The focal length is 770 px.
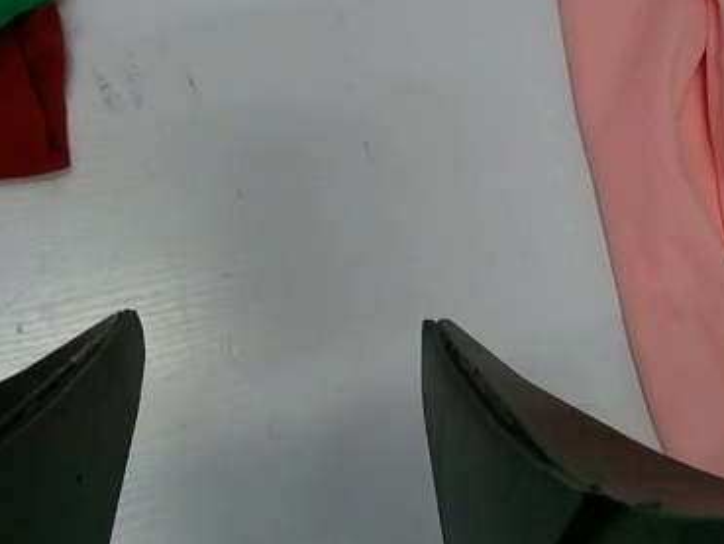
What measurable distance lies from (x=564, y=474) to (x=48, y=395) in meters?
0.064

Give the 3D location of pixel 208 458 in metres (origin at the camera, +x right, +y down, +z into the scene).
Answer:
(-0.065, 0.079, 0.326)

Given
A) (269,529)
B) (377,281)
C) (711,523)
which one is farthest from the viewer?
(377,281)

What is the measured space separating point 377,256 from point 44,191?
0.152 metres

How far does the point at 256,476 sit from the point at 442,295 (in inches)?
4.54

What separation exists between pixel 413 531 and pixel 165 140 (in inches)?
8.04

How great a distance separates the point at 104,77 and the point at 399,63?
139mm

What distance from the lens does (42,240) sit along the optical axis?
0.325 m

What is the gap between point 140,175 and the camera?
33.8 centimetres

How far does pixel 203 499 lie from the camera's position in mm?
323

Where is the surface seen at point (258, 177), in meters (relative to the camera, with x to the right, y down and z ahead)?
(-0.048, -0.043, 0.348)

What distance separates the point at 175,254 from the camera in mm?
336

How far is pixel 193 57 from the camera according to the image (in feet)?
1.150

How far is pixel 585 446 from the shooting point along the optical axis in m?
0.087

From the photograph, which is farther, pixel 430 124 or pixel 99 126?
pixel 430 124

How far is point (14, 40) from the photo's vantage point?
309mm

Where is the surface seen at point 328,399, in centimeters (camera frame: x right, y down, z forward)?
(-1.5, 5.6, 34.0)

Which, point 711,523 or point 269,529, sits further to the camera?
point 269,529

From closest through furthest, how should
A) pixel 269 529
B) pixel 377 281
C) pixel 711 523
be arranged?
pixel 711 523 < pixel 269 529 < pixel 377 281

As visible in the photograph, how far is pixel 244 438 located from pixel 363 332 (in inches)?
2.75

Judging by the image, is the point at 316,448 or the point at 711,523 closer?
the point at 711,523

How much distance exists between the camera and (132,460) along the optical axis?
0.320 meters

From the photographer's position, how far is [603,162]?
14.85 inches
